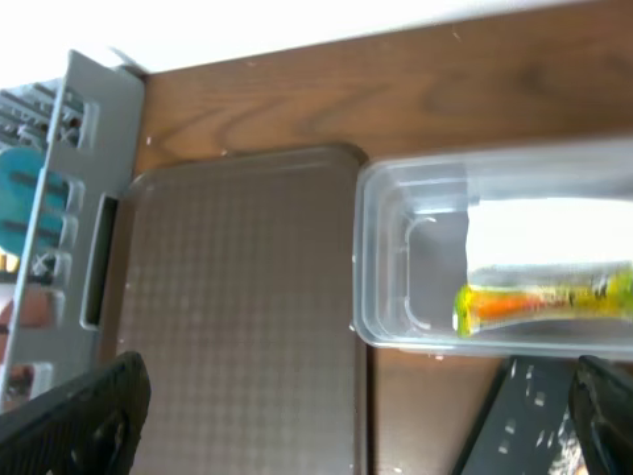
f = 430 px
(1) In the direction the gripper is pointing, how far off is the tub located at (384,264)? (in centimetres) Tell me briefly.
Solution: I'd say 23.2 centimetres.
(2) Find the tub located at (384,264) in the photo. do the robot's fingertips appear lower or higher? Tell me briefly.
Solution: In the photo, the robot's fingertips appear lower than the tub located at (384,264).
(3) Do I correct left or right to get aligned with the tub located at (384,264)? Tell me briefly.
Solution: I'd say right.
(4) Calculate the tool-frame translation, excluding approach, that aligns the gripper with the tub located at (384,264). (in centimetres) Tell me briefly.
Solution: Go 2.3 centimetres right and 9.3 centimetres down.
